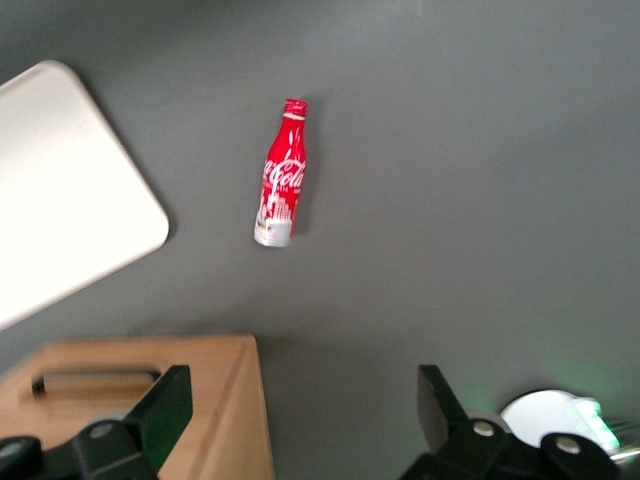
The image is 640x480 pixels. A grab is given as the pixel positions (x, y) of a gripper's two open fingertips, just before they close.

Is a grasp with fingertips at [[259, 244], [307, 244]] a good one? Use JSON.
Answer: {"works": false, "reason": "off_balance"}

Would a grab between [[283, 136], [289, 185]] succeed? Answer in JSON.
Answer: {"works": false, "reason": "too_narrow"}

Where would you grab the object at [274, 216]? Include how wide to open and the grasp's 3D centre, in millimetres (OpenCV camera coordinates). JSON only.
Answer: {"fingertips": [[257, 168], [311, 179]], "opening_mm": 70, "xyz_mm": [-52, -86, 499]}

